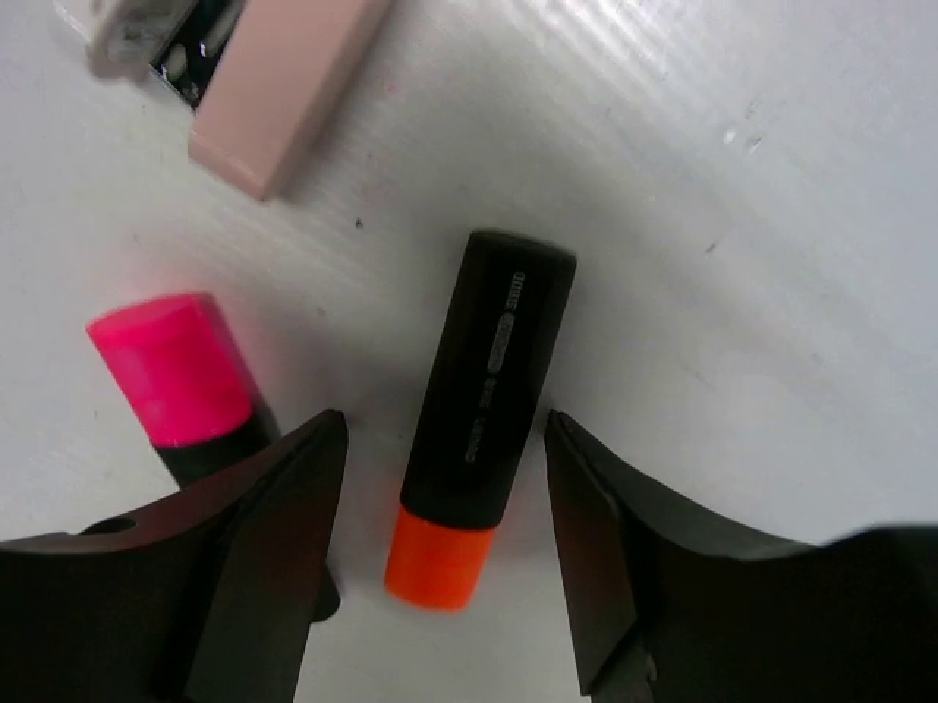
teleop here, will the orange-ended black highlighter at (516, 279) fit between the pads at 1 cm open? Answer: No
How far off is the orange-ended black highlighter at (516, 279) from whoever took this picture in centimetres? Answer: 12.0
